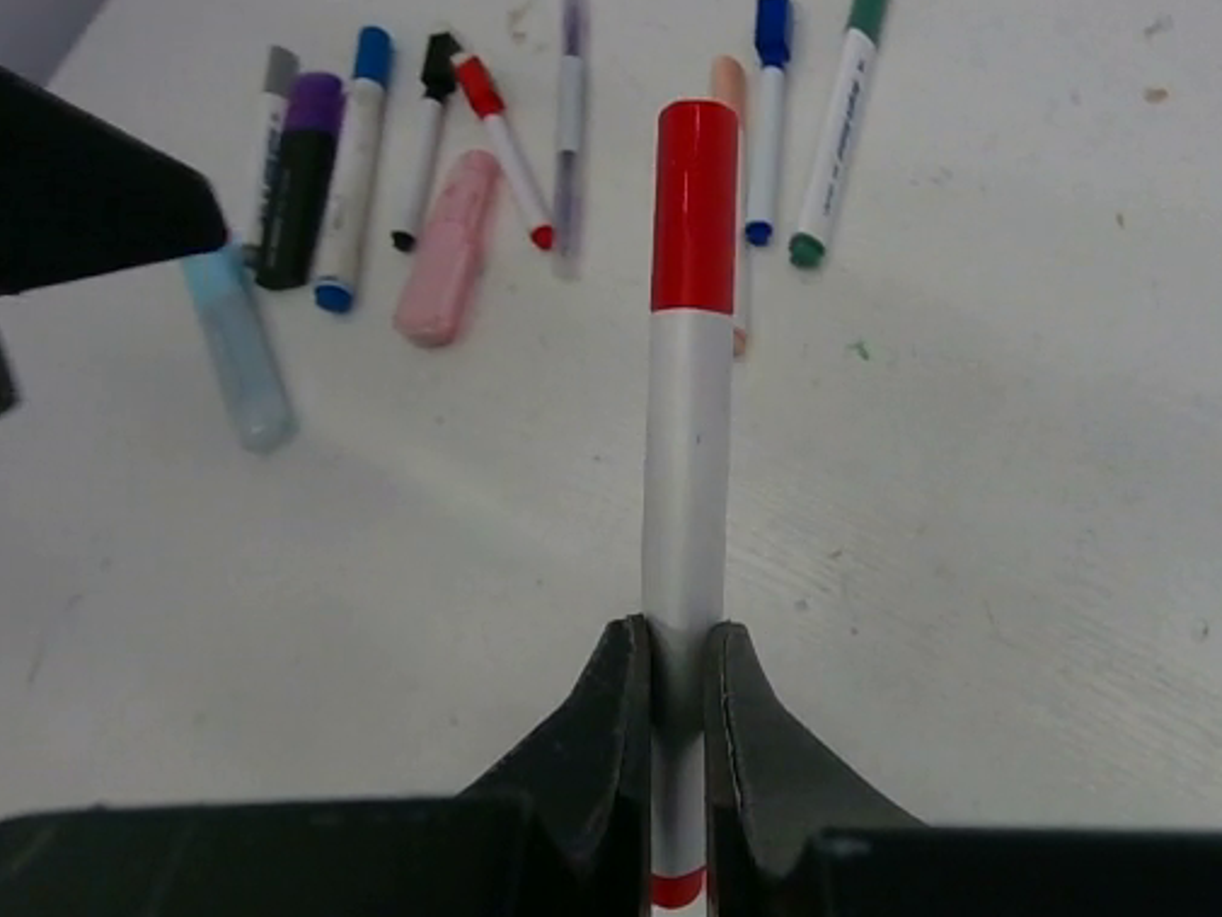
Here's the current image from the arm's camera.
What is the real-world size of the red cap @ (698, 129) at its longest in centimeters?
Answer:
It's 3.0 cm long.
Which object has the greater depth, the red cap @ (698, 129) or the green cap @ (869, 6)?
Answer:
The green cap.
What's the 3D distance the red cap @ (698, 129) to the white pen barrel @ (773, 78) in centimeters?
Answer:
roughly 24.0 cm
